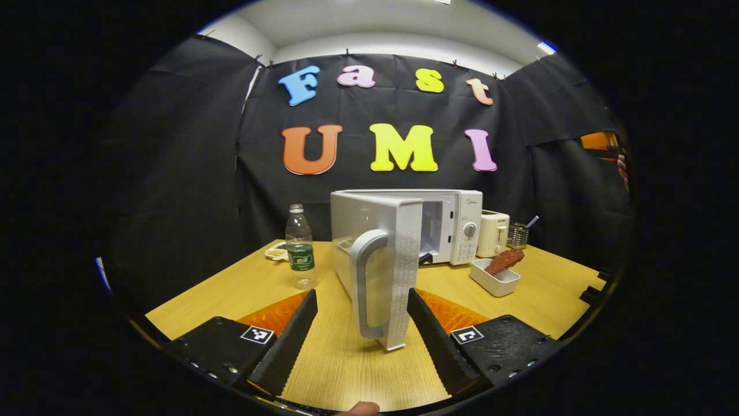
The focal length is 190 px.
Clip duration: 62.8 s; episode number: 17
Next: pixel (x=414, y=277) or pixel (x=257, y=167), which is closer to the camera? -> pixel (x=414, y=277)
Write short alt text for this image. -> Two gripper jaws face an open white microwave on a wooden table.
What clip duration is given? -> 62.8 s
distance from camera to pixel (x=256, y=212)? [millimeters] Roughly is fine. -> 864
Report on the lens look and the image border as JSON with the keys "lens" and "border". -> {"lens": "fisheye", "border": "black"}
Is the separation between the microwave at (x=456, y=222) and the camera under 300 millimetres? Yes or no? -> no
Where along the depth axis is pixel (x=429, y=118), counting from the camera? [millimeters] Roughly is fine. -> 877
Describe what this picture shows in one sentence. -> A fisheye view from a gripper shows a white microwave with its door open on a wooden table, with a plastic bottle and a few other items nearby and colourful letters reading "Fast UMI" on a black curtain behind.
